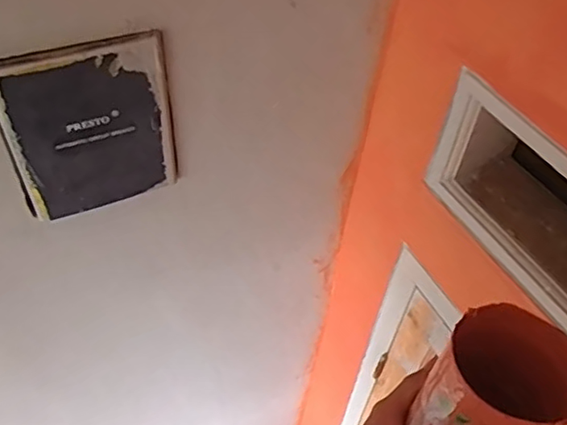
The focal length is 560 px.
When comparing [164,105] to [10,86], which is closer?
[10,86]

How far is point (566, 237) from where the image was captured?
22.65 inches

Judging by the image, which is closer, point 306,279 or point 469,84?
point 469,84

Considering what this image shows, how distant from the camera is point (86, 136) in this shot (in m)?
0.522

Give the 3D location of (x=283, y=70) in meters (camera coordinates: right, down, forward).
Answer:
(-0.001, -0.148, 0.588)

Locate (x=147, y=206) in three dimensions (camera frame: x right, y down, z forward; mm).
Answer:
(-152, -7, 627)

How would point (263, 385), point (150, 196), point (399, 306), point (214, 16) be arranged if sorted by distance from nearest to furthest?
point (214, 16) → point (150, 196) → point (399, 306) → point (263, 385)

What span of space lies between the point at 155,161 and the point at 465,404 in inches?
14.90

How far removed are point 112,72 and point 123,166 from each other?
0.113 meters

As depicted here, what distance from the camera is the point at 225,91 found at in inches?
22.43

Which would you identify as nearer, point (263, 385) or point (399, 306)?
point (399, 306)

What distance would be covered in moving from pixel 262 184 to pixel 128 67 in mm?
253

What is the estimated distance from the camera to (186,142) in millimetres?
592

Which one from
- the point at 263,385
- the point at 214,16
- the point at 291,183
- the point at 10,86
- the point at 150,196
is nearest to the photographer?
the point at 10,86

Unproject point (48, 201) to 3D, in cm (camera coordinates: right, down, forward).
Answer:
(-23.4, -1.1, 55.7)

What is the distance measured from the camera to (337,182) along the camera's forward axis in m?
0.775

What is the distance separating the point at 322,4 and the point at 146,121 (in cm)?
20.6

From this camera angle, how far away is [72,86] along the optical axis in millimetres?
476

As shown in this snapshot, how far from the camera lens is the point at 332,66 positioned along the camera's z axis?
61.8cm

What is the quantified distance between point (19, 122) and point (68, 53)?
7.6cm

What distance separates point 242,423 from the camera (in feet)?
4.146

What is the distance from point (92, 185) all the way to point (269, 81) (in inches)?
8.29

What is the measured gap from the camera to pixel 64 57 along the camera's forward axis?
458 mm
